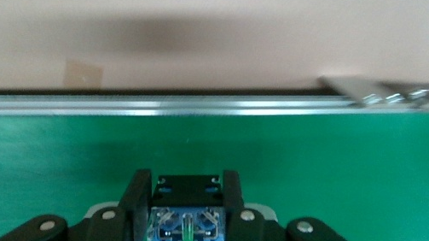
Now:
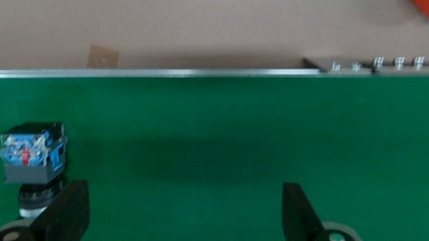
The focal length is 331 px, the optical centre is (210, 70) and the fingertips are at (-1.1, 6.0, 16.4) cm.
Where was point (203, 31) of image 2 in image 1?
[206, 45]
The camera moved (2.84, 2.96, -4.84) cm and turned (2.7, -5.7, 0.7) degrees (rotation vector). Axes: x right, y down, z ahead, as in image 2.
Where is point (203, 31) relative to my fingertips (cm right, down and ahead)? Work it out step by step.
Same point in image 1: (206, 45)
Lens distortion: small
Without the rotation = (206, 45) rotated by (-2.7, 5.7, -0.7) degrees = (239, 60)
Disparity in x = 239 - 203 = 36 px
Pixels from centre = 239 - 210 = 29 px
Depth = (focal length * move right - pixels from centre * move ahead) / disparity = (331 * 2.84 - 29 * (-4.84)) / 36 = (940.04 - (-140.36)) / 36 = 1080.4 / 36 = 30.0 cm
Right of the camera = (x - centre x) * depth / focal length = (203 - 210) * 30.0 / 331 = -0.6 cm
Down from the camera = (y - centre y) * depth / focal length = (31 - 70) * 30.0 / 331 = -3.5 cm
Offset = (right, down, depth) - fingertips = (-0.6, -3.5, 30.0) - (-1.1, 6.0, 16.4) = (0.5, -9.5, 13.6) cm
Is that point where the fingertips would close? no
